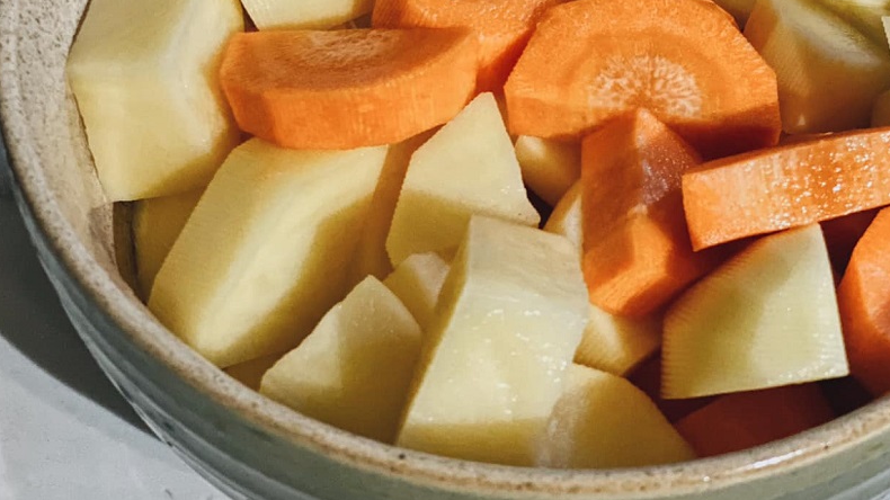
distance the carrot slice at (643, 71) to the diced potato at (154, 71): 78 millimetres
